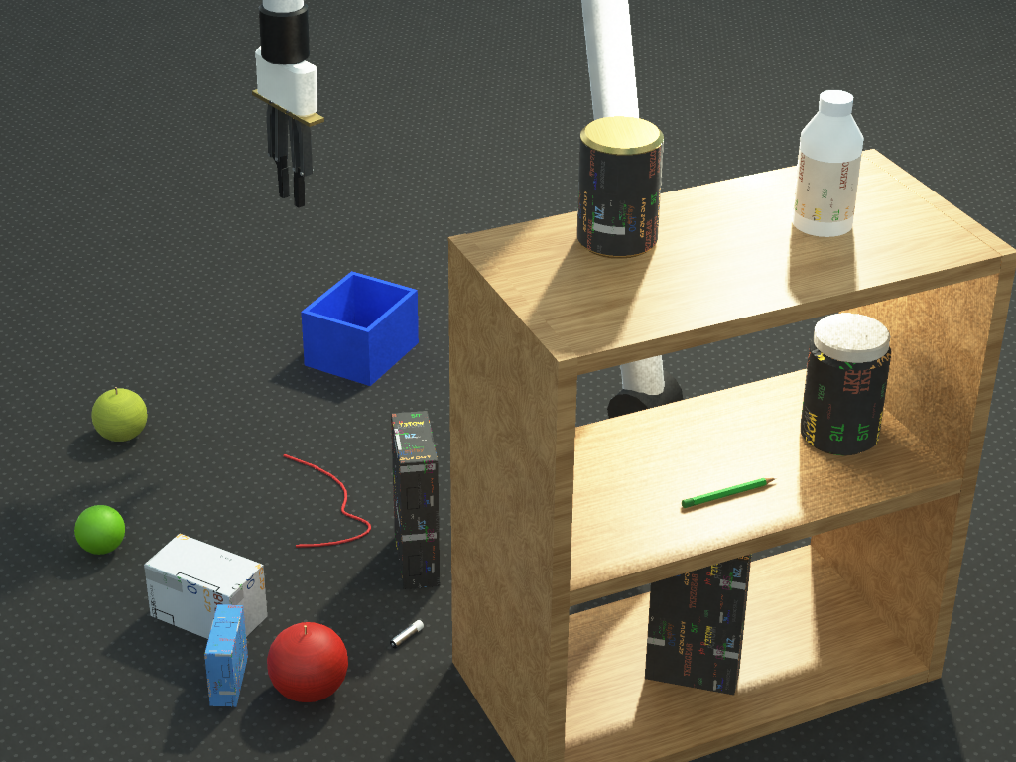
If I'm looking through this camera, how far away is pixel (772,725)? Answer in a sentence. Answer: It's roughly 1.88 m from the lens.
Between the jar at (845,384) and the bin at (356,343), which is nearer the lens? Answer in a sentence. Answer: That would be the jar.
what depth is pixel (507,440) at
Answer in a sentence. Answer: That's 1.66 m.
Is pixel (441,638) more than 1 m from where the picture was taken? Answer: Yes.
